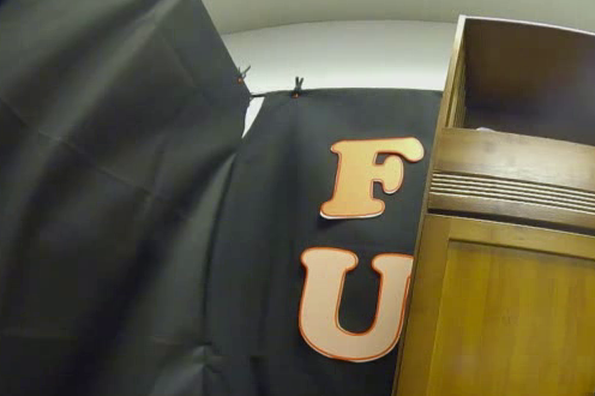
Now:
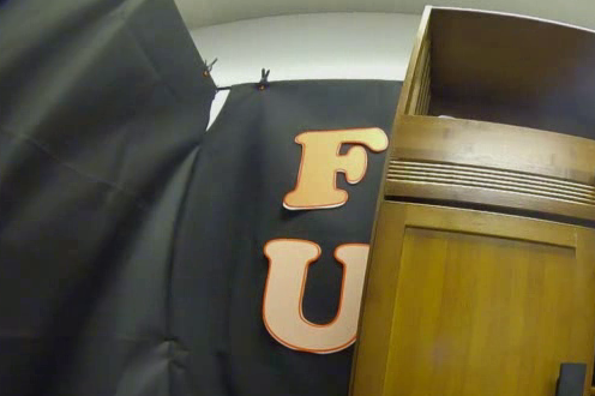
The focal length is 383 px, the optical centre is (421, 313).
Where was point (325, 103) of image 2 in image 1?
[361, 112]
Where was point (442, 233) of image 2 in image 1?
[484, 247]
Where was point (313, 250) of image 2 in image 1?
[350, 259]
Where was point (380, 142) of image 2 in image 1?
[416, 152]
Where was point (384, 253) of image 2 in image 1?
[428, 266]
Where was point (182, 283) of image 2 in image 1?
[219, 289]
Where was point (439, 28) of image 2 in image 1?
[474, 38]
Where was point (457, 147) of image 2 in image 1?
[498, 160]
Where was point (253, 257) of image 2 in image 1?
[290, 265]
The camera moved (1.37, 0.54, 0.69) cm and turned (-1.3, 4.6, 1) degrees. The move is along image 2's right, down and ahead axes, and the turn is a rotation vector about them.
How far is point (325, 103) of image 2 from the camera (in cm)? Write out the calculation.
In image 1: (361, 112)
Lens distortion: too large to triangulate
Estimated depth ≈ 98.9 cm
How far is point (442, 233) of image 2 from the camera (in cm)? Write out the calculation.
In image 1: (484, 247)
Lens distortion: too large to triangulate
Estimated depth ≈ 43.3 cm
